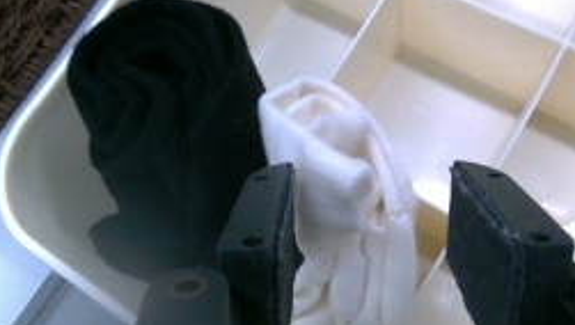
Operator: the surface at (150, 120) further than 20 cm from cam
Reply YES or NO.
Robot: NO
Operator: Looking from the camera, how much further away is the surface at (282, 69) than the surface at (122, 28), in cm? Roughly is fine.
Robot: 7 cm
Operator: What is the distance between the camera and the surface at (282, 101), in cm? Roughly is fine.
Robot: 12 cm
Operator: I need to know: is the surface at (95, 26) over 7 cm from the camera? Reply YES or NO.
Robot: YES
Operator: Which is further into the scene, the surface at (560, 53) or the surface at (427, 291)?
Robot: the surface at (427, 291)
